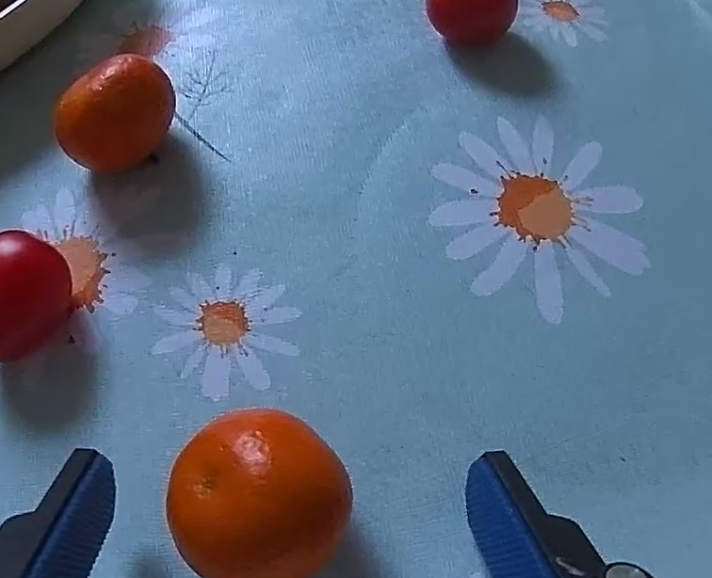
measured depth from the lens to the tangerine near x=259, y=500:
9 centimeters
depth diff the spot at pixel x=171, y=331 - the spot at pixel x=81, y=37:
-6 centimeters
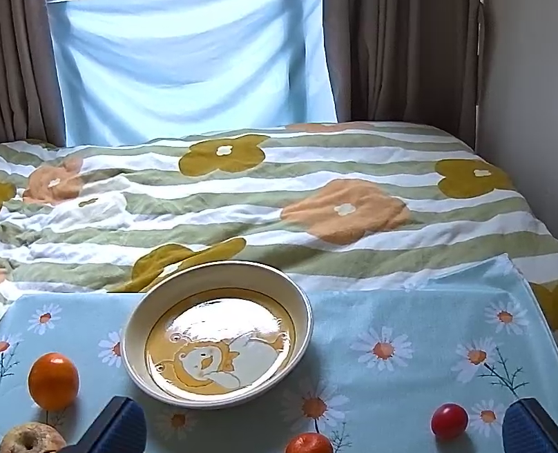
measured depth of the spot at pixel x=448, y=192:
100 centimeters
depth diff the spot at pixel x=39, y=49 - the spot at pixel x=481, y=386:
102 centimeters
